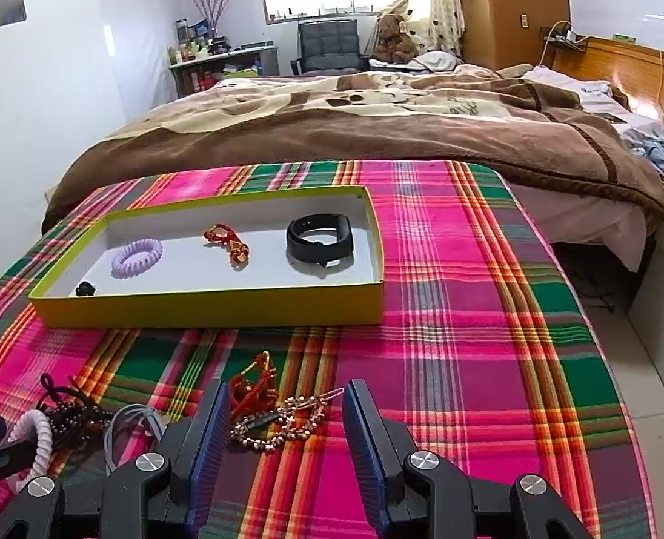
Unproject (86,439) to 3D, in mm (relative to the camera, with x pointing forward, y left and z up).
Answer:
(164, 140, -97)

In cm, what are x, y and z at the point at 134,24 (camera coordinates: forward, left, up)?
(184.2, 123.6, 169.0)

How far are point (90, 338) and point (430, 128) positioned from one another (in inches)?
33.16

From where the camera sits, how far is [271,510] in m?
0.140

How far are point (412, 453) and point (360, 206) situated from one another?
0.921ft

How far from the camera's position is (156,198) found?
45.1 centimetres

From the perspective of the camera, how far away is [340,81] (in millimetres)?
1410

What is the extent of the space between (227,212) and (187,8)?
3095 millimetres

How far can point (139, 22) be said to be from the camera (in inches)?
74.19

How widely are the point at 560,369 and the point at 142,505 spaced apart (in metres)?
0.227

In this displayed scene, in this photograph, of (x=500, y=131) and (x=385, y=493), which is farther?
(x=500, y=131)

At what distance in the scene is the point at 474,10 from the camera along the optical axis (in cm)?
191.4

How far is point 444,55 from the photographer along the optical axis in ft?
7.591

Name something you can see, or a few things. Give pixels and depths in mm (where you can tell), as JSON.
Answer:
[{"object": "brown blanket", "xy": [377, 133], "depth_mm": 820}, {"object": "red-gold chain", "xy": [280, 421]}, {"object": "plaid-covered table", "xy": [468, 375], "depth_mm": 198}]

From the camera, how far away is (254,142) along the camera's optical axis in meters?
0.824

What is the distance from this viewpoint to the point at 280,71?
105.56 inches

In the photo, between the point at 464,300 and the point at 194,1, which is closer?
the point at 464,300

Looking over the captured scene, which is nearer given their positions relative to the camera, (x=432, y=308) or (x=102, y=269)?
(x=432, y=308)
